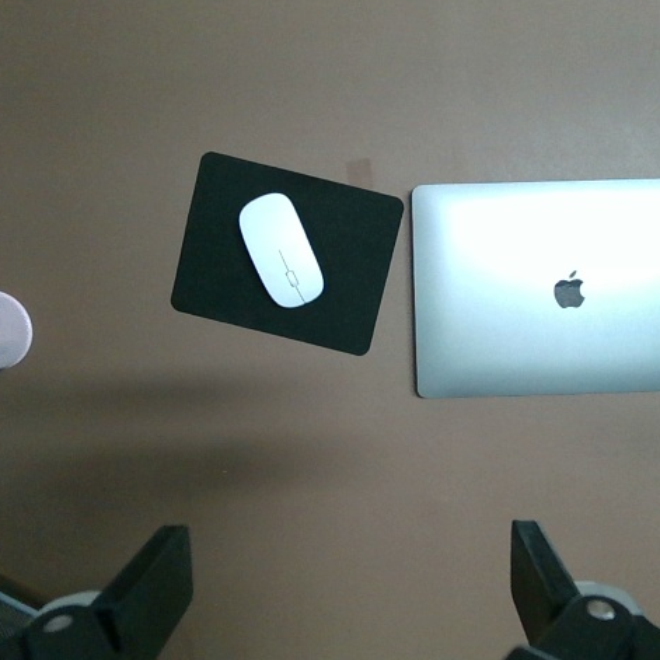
> In the gripper's own frame, what is the left/right and up/down move toward the dark apple logo (centimetres)? Positive means right and up.
[19.0, 6.2]
> Depth to the dark apple logo, please. In centimetres, please.
53.8
